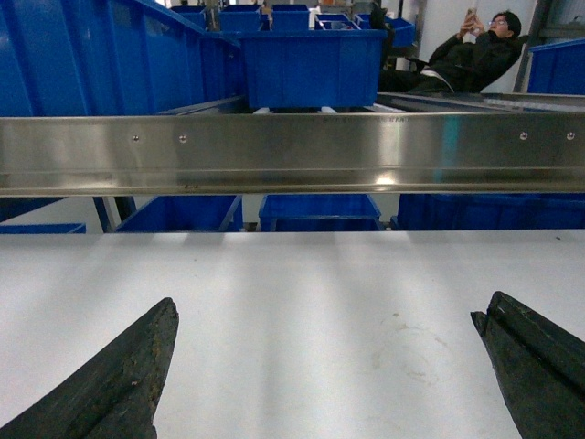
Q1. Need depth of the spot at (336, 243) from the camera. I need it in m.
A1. 0.53 m

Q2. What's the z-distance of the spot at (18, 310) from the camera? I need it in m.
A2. 0.41 m

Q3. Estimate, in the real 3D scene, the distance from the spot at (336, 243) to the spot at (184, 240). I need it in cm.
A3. 22 cm

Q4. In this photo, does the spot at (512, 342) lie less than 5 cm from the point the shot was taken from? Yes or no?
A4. no

